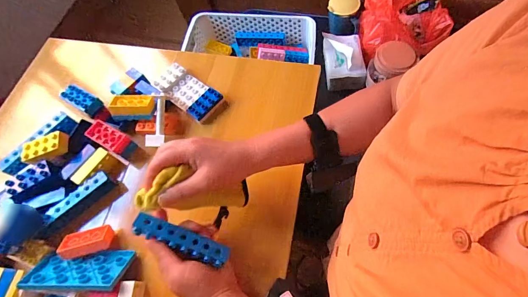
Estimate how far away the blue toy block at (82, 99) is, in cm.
54.1
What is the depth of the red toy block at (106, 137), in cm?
51.8
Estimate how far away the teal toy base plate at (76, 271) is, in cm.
43.9
